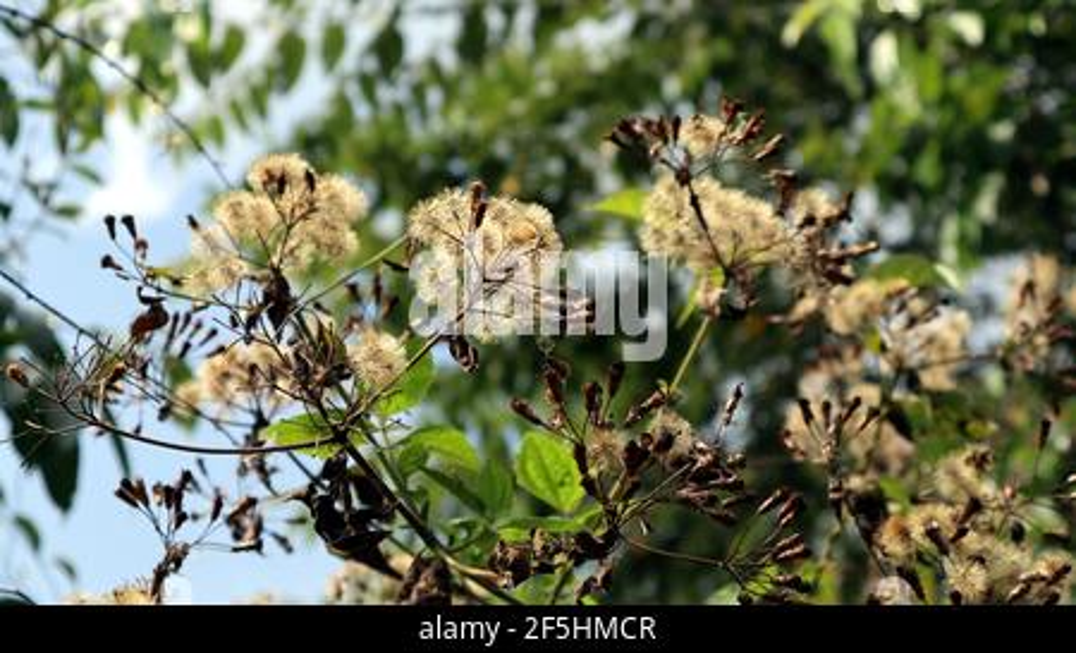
Measured from the camera, the fluffy white seed cluster at pixel (276, 223) is 50.4cm away.
The distance from the camera to point (1031, 324) exceeds that to the dried flower cluster at pixel (735, 214) by 12.7cm.
Along the camera's viewing axis, the small green leaflet at pixel (304, 434) is 49.4cm out.
The camera is separated from point (697, 493) by 47.9cm.
From the look of it, point (374, 302) is 54.1cm from the camera.
